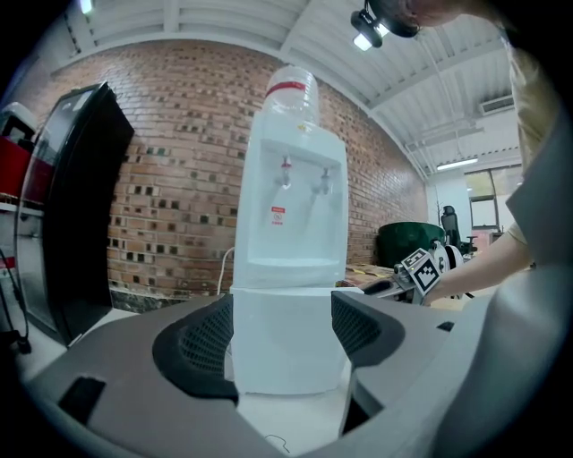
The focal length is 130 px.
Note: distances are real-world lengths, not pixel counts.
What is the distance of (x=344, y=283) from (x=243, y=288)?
0.532 metres

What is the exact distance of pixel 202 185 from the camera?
66.9 cm

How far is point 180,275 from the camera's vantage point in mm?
601

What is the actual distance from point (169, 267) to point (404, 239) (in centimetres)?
174.9

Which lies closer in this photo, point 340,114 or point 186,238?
point 186,238

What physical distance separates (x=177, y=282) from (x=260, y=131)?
0.809 meters

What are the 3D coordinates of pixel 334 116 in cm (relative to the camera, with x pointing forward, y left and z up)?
(117.9, -53.4, 121.6)

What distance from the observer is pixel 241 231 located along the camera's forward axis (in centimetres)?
27.1

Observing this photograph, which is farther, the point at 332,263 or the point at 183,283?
the point at 183,283

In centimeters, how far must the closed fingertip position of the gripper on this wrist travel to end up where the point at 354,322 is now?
5.6

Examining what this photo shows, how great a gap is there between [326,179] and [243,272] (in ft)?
0.975

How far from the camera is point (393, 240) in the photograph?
1083 mm

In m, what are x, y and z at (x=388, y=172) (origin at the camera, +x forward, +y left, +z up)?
(1.654, -1.540, 0.836)

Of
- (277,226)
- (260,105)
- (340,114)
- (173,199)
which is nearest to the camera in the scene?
(277,226)

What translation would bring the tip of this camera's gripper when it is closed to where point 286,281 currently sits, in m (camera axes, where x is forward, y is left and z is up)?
(0.177, 0.005, -0.066)

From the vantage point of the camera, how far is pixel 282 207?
334mm

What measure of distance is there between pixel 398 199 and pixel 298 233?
2364 mm

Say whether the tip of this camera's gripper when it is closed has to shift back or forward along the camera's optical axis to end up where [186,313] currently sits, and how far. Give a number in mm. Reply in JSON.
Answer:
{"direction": "back", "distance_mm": 61}

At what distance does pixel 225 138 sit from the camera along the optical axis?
718 mm

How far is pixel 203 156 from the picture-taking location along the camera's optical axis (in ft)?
2.183

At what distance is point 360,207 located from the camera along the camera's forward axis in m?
1.262

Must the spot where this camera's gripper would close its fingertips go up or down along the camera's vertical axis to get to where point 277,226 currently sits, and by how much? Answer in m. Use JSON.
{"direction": "up", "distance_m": 0.056}

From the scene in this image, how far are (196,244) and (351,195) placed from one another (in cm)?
130.9

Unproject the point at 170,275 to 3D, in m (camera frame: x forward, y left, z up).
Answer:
(0.576, 0.620, -0.257)

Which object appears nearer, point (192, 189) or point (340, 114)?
point (192, 189)

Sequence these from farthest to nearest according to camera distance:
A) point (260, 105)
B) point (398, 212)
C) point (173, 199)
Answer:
point (398, 212) → point (260, 105) → point (173, 199)

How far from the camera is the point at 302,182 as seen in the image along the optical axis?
35.0cm
